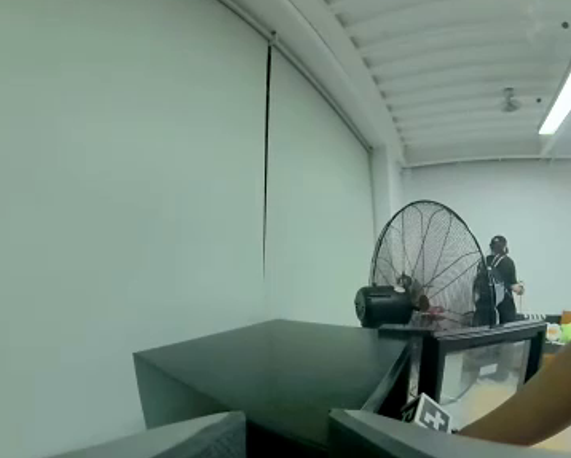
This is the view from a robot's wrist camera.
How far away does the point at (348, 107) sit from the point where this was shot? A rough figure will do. 2.07 metres
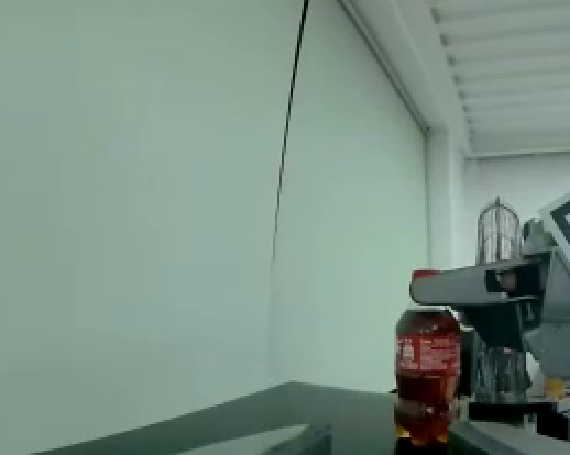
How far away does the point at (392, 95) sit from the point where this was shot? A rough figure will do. 1.98 metres
